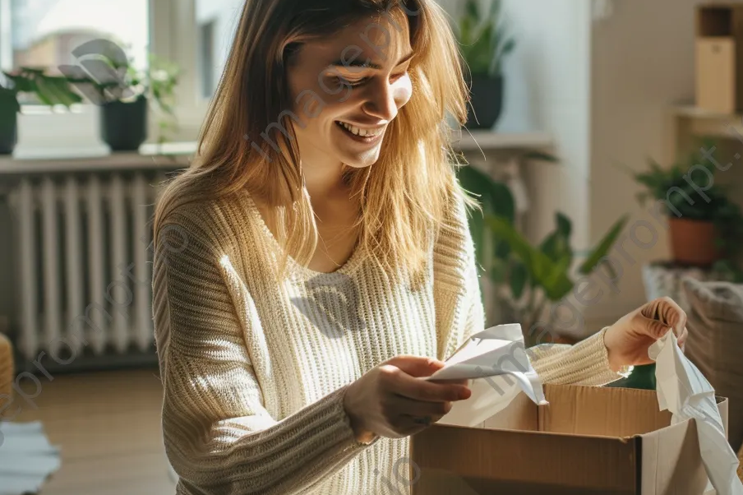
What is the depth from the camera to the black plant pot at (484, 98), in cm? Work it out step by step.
Opposite edges: (485, 73), (484, 130)
Real size across the view ≈ 21.0 cm
Size in the image = √((485 − 484)² + (130 − 73)²) = 57 px
Focal length ≈ 1210 px
Distance = focal length × real size / size in the image = 1210 × 21.0 / 57 = 445.8 cm
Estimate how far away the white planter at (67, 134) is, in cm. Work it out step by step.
Opposite edges: (13, 153), (109, 151)
Real size across the view ≈ 33.2 cm
Size in the image = √((109 − 13)² + (153 − 151)²) = 96 px
Distance = focal length × real size / size in the image = 1210 × 33.2 / 96 = 418.5 cm
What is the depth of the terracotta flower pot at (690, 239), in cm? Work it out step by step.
Opposite edges: (669, 241), (716, 241)
Real size across the view ≈ 15.3 cm
Size in the image = 716 − 669 = 47 px
Distance = focal length × real size / size in the image = 1210 × 15.3 / 47 = 393.9 cm
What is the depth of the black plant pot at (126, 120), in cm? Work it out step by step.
Opposite edges: (121, 100), (121, 152)
Real size across the view ≈ 17.1 cm
Size in the image = 152 − 100 = 52 px
Distance = focal length × real size / size in the image = 1210 × 17.1 / 52 = 397.9 cm
